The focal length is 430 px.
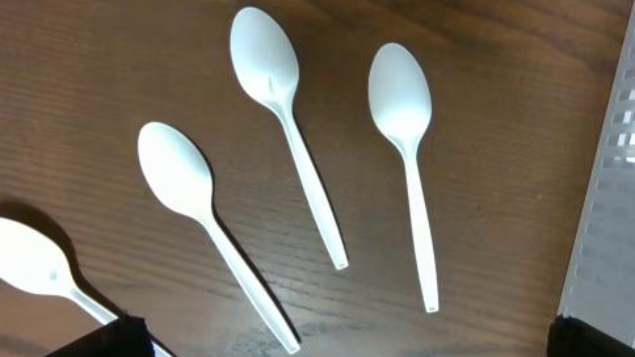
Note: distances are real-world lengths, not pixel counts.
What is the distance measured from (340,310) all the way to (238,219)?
0.09 metres

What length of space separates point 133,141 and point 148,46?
5.8cm

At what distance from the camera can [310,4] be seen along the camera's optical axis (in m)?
0.26

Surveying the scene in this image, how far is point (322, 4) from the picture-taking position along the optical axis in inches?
10.25

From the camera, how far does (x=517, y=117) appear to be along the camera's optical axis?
0.26 metres

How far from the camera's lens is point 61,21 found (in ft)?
0.88

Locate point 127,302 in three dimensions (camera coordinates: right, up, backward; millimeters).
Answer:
(-120, -79, -276)

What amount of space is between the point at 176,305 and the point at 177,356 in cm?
3.4

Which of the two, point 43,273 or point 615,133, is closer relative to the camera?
point 615,133

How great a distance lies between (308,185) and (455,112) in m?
0.10

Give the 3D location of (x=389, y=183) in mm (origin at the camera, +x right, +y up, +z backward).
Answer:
(45, -3, -265)

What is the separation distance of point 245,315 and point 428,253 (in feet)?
0.40

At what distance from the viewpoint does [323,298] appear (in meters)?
0.27

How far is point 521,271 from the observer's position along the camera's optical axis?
0.871 feet

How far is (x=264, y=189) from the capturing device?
0.27 meters

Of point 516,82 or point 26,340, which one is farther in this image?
point 26,340

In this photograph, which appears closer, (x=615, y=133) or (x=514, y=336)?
(x=615, y=133)

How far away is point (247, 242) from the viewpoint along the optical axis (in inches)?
10.67

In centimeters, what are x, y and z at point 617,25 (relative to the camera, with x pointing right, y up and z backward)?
(18.7, 9.6, -25.4)

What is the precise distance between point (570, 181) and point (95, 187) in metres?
0.30

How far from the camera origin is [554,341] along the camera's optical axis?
0.09 metres
